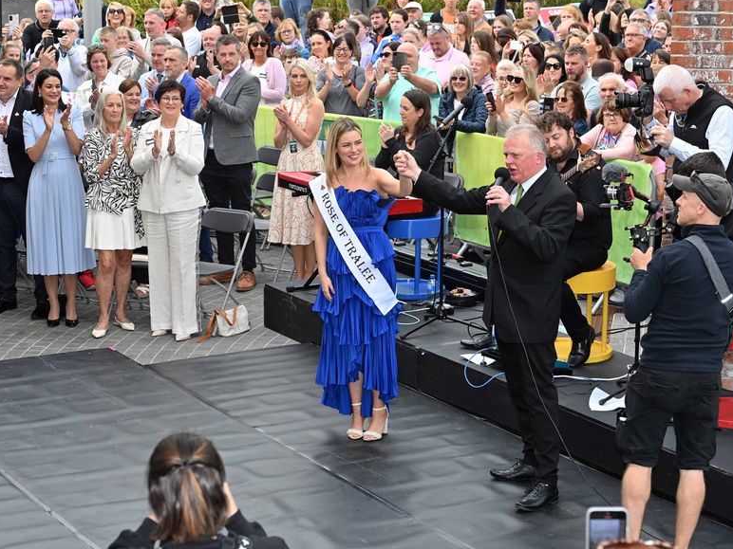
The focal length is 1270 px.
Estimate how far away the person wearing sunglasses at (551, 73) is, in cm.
1137.5
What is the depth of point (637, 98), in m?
7.488
